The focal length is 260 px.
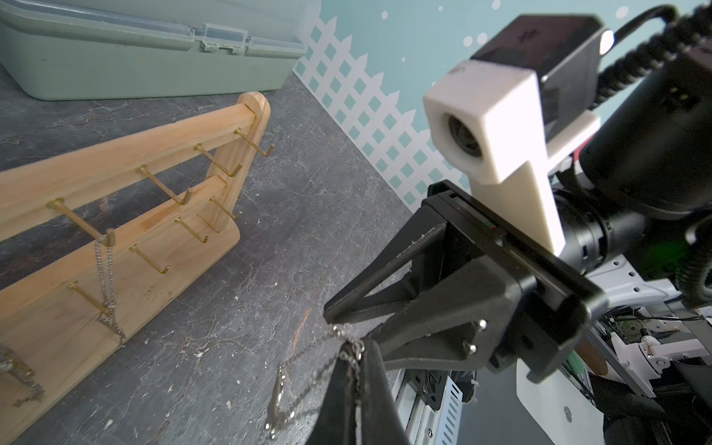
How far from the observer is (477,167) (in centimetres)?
9.2

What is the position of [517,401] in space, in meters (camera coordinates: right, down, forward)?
(0.326, 0.339, 0.525)

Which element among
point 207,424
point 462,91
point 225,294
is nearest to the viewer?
point 462,91

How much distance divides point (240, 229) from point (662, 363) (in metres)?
1.47

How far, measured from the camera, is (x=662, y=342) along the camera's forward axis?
97.4 centimetres

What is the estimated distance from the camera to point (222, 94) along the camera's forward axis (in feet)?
1.57

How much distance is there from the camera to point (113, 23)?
26.9 cm

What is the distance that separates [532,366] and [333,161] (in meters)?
0.52

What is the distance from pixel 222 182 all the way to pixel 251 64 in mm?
290

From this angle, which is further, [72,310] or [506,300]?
[72,310]

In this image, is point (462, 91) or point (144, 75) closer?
point (462, 91)

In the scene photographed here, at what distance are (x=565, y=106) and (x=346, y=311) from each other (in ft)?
0.40

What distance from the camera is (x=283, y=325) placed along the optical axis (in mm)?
333

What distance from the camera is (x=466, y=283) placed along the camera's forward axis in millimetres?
115

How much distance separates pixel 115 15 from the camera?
0.886 ft

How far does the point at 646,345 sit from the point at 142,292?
153.7 cm

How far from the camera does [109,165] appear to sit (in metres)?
0.14

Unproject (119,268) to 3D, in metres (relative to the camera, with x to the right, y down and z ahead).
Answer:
(-0.230, 0.042, 0.254)

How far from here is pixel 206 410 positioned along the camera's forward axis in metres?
0.25

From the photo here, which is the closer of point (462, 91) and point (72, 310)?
point (462, 91)

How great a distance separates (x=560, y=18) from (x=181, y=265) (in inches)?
13.62

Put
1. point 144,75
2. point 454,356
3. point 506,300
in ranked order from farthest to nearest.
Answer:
point 144,75 → point 454,356 → point 506,300

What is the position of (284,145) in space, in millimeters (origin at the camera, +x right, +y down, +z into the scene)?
(-142, -146, 514)
